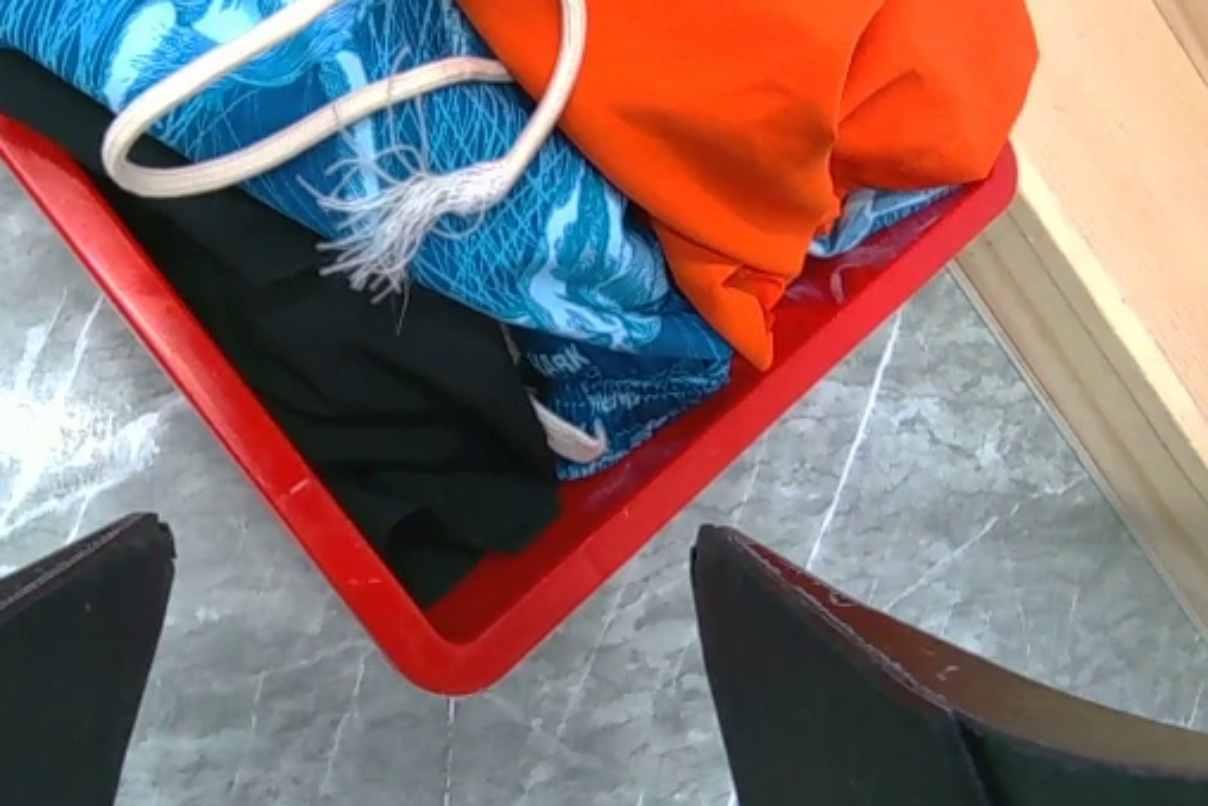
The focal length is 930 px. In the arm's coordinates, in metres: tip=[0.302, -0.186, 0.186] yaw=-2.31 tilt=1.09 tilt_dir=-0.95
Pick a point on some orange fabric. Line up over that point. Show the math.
Orange fabric: at (812, 32)
Where the gripper would land: (307, 556)
Gap right in the image ≈ 0.072 m
Gap up in the image ≈ 0.099 m
Image right, in the arm's axes = (cos(yaw), sin(yaw)) = (cos(-2.31), sin(-2.31)) = (-0.674, -0.739)
Image up, in the arm's axes = (-sin(yaw), cos(yaw)) = (0.739, -0.674)
Move = gap right × image right + gap up × image up = 0.072 × (-0.674, -0.739) + 0.099 × (0.739, -0.674) = (0.025, -0.120) m
Target = tip + move = (0.302, -0.186) + (0.025, -0.120) = (0.327, -0.306) m
Length of the move = √(0.025² + (-0.120)²) = 0.123 m
Lined up before the move (within 0.02 m)? 0.123 ≥ 0.02, so no
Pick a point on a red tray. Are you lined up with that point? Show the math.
Red tray: at (457, 645)
Where the gripper would land: (307, 556)
Gap right in the image ≈ 0.041 m
Gap up in the image ≈ -0.022 m
Image right, in the arm's axes = (cos(yaw), sin(yaw)) = (cos(-2.31), sin(-2.31)) = (-0.674, -0.739)
Image up, in the arm's axes = (-sin(yaw), cos(yaw)) = (0.739, -0.674)
Move = gap right × image right + gap up × image up = 0.041 × (-0.674, -0.739) + (-0.022) × (0.739, -0.674) = (-0.044, -0.015) m
Target = tip + move = (0.302, -0.186) + (-0.044, -0.015) = (0.258, -0.201) m
Length of the move = √((-0.044)² + (-0.015)²) = 0.046 m
Lined up (within 0.02 m)? 0.046 ≥ 0.02, so no
